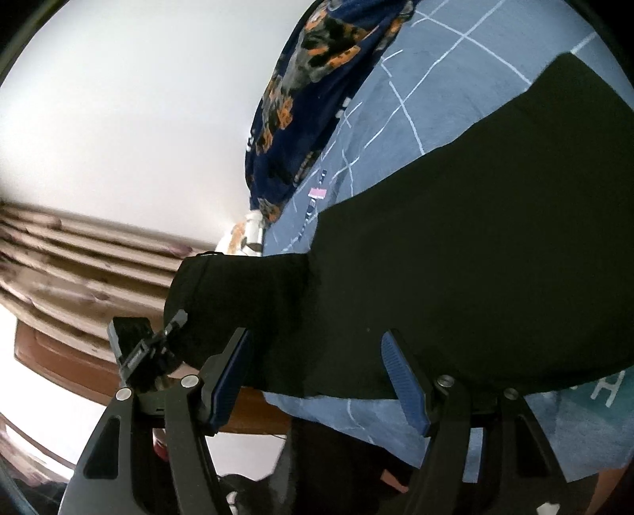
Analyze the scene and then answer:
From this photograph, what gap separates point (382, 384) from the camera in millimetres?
165

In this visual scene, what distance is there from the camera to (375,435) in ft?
0.560

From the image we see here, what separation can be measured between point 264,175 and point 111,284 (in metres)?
1.007

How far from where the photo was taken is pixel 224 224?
1.067 m

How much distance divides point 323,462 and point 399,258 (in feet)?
0.914

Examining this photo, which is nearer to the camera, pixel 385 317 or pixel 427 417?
pixel 427 417

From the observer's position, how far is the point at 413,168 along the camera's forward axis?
17.7 centimetres

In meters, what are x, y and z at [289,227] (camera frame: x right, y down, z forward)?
(-0.059, -0.096, 0.556)

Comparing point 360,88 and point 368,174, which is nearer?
point 368,174

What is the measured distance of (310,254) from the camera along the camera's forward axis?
345mm

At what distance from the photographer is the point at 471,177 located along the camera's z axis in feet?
0.404

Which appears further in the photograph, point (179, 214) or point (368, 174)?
point (179, 214)

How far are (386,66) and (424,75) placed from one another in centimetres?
11.0

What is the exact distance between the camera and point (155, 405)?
64 millimetres

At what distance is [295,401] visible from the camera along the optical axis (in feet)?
1.050

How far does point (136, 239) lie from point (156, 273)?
238mm

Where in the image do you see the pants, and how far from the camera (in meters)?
(475, 257), 0.116 meters

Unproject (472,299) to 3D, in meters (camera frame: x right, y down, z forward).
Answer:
(0.086, 0.017, 0.114)

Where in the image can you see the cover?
[436,67]
